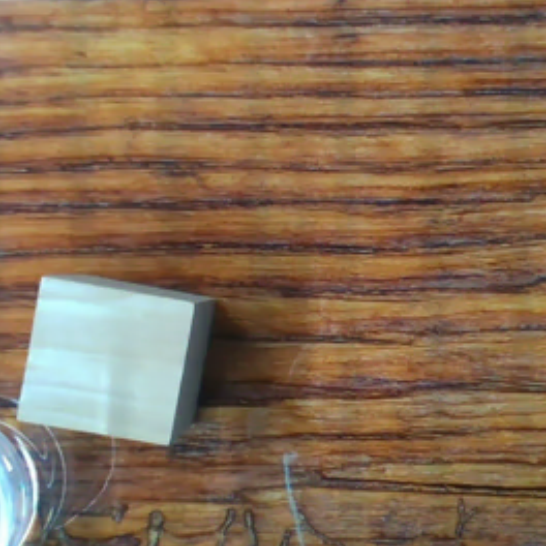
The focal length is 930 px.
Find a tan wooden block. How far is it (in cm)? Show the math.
Location: (120, 336)
Edges: (103, 433), (129, 284)
Size in pixels = sqrt((129 - 103)^2 + (433 - 284)^2) = 151 px
Actual size: about 5.8 cm
Depth = focal length * actual size / size in pixels = 930 * 5.8 / 151 = 35.7 cm
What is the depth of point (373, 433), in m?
0.415
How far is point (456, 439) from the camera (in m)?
0.415
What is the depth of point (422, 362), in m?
0.415
